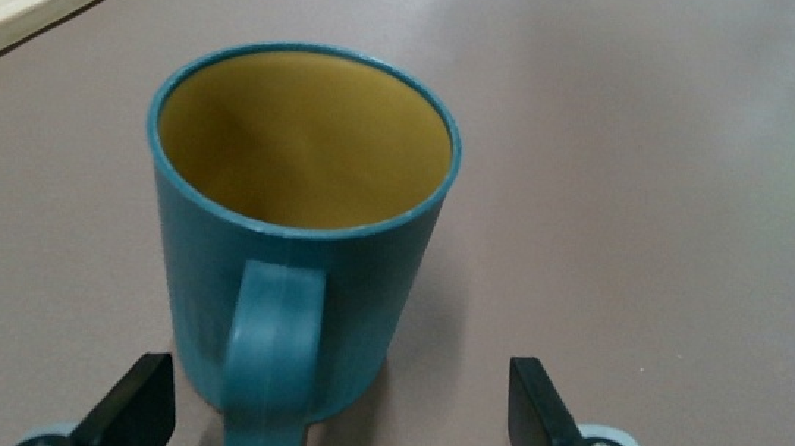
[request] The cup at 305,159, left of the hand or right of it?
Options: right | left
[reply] left
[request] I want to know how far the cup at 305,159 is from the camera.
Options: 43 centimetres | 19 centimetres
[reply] 19 centimetres
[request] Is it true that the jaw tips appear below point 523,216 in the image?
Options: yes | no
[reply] yes
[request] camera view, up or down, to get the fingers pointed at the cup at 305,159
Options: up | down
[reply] up
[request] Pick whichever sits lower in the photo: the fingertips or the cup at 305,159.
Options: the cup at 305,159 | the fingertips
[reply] the fingertips
